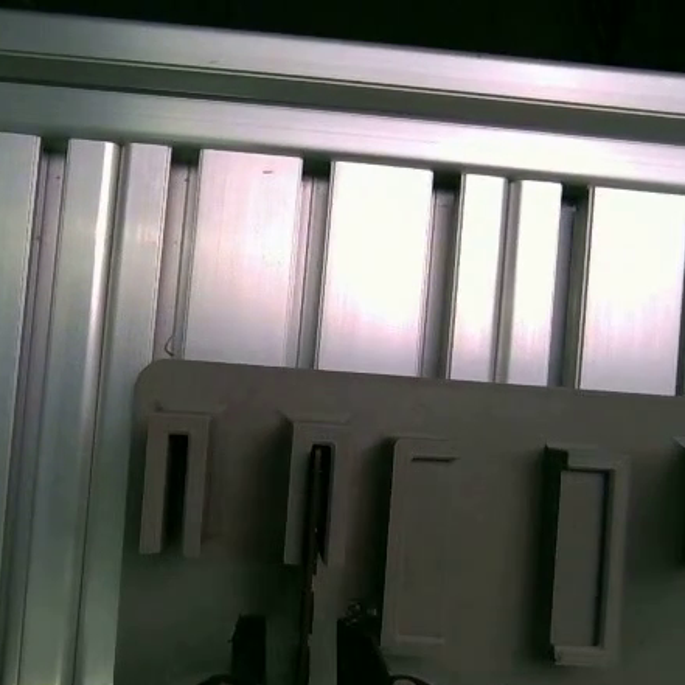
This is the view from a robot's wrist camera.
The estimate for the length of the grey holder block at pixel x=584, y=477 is 6 centimeters.
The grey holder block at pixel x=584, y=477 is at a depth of 17 centimeters.
